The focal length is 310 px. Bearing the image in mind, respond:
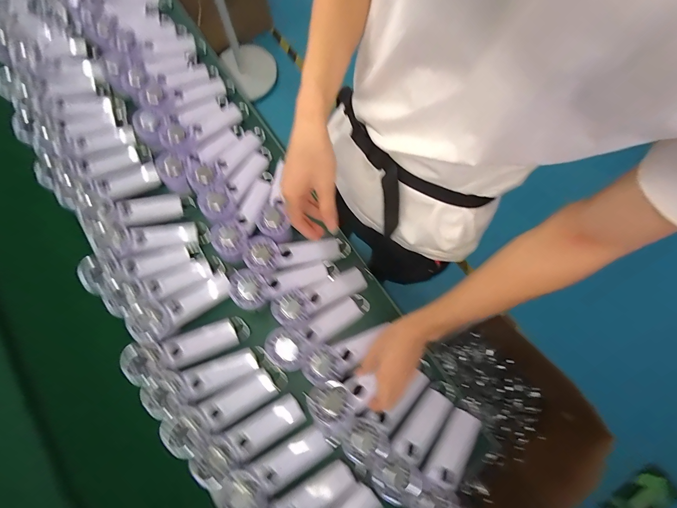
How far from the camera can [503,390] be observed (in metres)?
1.03

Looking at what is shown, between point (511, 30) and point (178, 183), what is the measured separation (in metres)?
0.59

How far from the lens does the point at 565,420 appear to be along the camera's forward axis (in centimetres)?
95.7

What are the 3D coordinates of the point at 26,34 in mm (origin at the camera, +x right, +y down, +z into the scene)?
(-717, -504, 717)

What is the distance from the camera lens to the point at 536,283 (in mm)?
369

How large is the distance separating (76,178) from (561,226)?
81.7 cm

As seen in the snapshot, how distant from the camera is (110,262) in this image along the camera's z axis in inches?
21.63

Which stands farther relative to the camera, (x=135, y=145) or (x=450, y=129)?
(x=135, y=145)

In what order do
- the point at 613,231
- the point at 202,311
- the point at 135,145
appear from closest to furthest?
the point at 613,231
the point at 202,311
the point at 135,145

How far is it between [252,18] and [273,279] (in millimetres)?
1603

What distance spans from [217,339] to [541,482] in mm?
978

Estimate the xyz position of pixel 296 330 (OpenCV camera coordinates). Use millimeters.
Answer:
(-71, 131, 532)

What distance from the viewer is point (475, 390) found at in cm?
104.2

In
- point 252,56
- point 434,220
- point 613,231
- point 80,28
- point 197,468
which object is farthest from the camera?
point 252,56

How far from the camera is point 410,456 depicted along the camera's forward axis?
19.72 inches

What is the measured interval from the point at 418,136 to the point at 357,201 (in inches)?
6.15

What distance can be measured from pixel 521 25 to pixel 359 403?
0.47 meters

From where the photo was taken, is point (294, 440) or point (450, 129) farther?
point (294, 440)

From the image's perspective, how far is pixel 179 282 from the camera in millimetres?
581

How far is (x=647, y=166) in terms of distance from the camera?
0.840 feet

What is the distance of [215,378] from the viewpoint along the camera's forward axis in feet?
1.75

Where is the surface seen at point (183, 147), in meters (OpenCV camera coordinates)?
(-0.311, -0.213, 0.627)

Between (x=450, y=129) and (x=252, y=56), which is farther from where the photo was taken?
(x=252, y=56)
